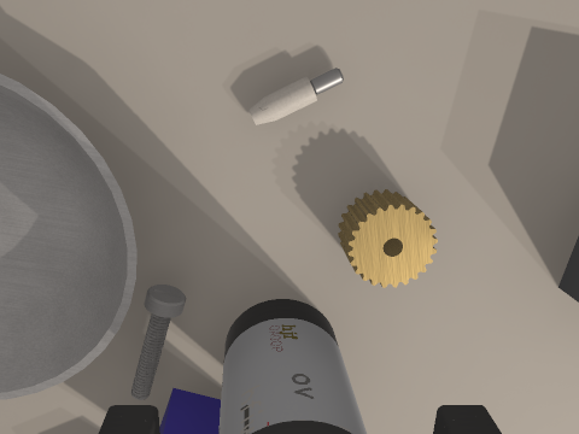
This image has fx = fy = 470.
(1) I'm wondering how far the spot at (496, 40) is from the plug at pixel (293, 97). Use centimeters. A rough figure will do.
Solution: Estimated: 7 centimeters.
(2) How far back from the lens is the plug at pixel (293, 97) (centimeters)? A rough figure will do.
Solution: About 16 centimeters.
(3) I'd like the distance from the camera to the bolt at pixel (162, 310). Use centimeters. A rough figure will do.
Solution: I'd estimate 17 centimeters.
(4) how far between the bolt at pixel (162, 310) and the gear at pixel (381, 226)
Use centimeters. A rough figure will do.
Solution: My estimate is 9 centimeters.
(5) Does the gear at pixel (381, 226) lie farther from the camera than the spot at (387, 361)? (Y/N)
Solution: N.
